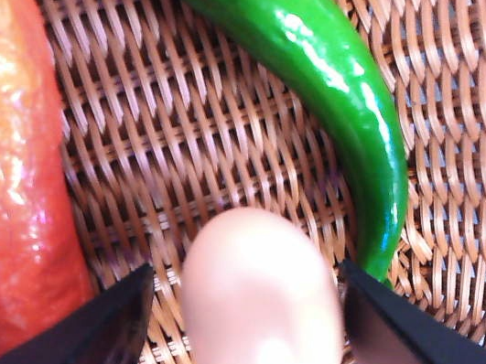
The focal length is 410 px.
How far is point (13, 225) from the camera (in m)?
0.10
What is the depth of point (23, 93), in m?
0.09
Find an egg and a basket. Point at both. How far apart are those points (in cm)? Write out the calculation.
Egg: at (262, 314), depth ~ 10.0 cm
Basket: at (182, 132), depth ~ 13.4 cm
Offset across the image ~ 5.3 cm
Depth offset = 13.4 - 10.0 = 3.4 cm
Straight-line distance = sqrt(offset across the image**2 + depth offset**2) = sqrt(5.3**2 + 3.4**2) = 6.3 cm
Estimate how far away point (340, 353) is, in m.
0.11
